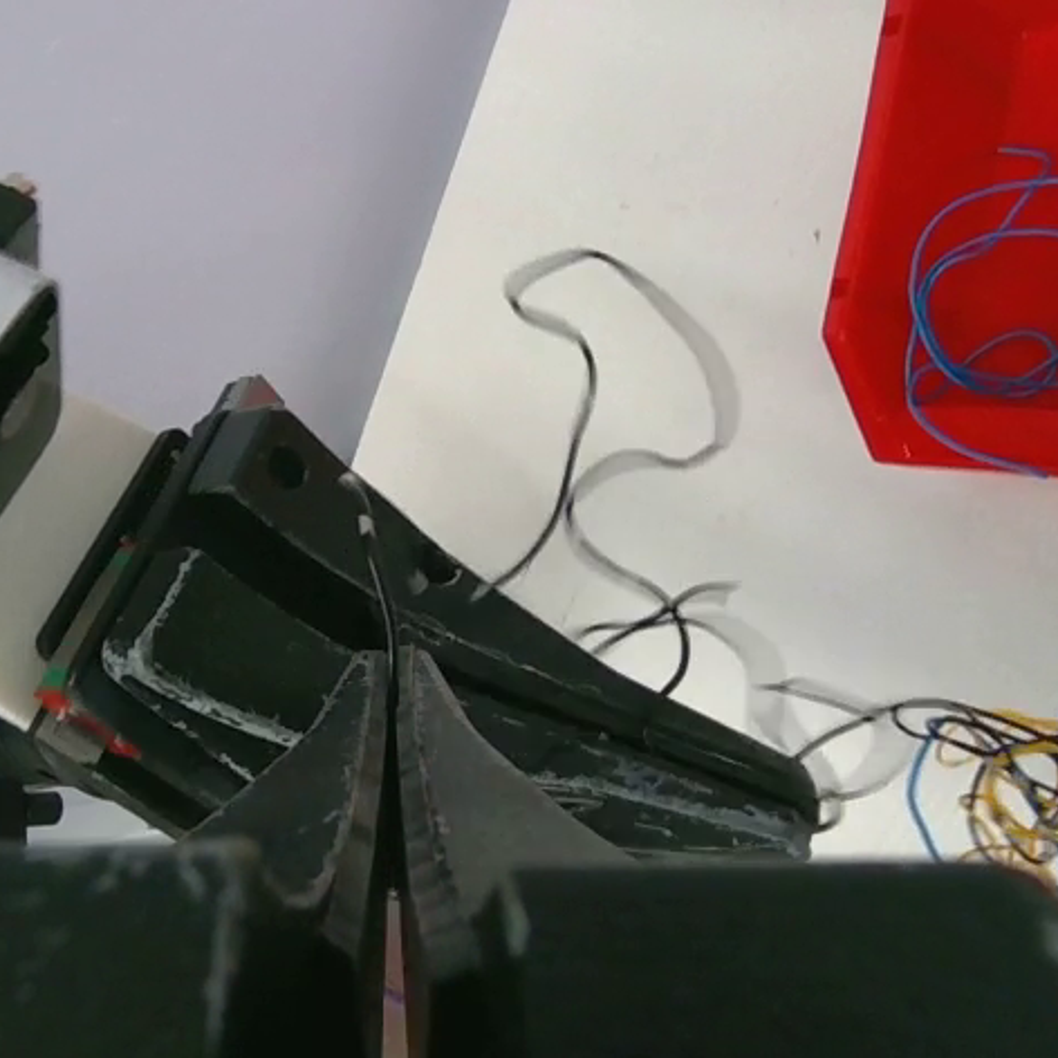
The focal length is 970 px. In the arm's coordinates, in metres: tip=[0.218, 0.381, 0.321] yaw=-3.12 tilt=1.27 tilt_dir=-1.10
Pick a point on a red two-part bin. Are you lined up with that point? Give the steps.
Red two-part bin: at (1005, 72)
Where the gripper would land, going straight down: (561, 666)
Gap right in the picture ≈ -0.011 m, after correcting for the viewing angle (in raw pixels, the point is right of the landing spot)
Gap up in the picture ≈ 0.221 m
Picture right, in the arm's axes = (cos(yaw), sin(yaw)) = (cos(-3.12), sin(-3.12)) = (-1.000, -0.022)
Picture up, in the arm's axes = (-sin(yaw), cos(yaw)) = (0.022, -1.000)
Move = gap right × picture right + gap up × picture up = -0.011 × (-1.000, -0.022) + 0.221 × (0.022, -1.000) = (0.016, -0.221) m
Target = tip + move = (0.218, 0.381) + (0.016, -0.221) = (0.234, 0.160) m
Length of the move = √(0.016² + (-0.221)²) = 0.222 m
Lined up (within 0.02 m)? 0.222 ≥ 0.02, so no
